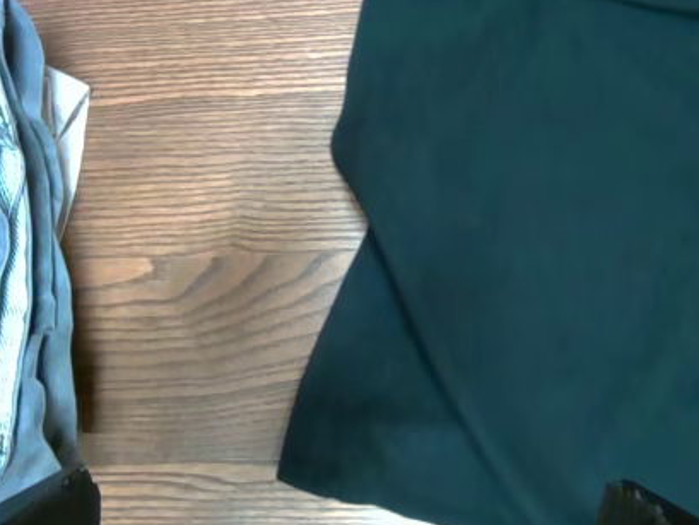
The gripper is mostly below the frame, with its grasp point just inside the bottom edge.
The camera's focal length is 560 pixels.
How far does the hand have to reach forward to get level with the garment @ (612, 318) (cm)? Round it. Just the number.
21
Tell me the sideways offset of the garment @ (612, 318) relative to the end effector. (in cm) Round it. Just the number. Count right as positive.
15
